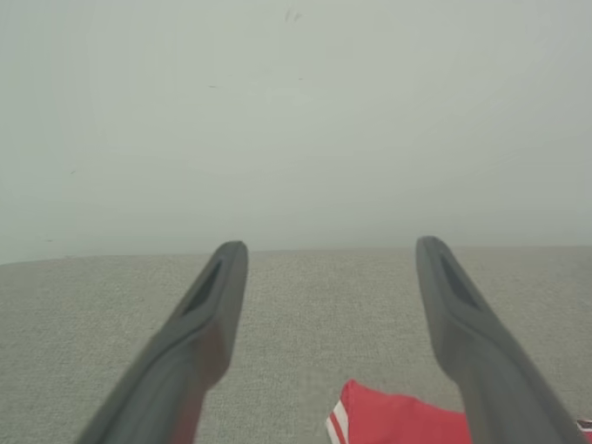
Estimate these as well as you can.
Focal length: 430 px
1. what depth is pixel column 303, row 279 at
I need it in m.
0.444 m
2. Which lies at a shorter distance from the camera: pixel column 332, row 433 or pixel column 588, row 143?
pixel column 332, row 433
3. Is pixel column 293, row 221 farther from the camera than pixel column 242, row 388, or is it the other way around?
pixel column 293, row 221
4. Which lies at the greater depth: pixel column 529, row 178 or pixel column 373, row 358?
pixel column 529, row 178
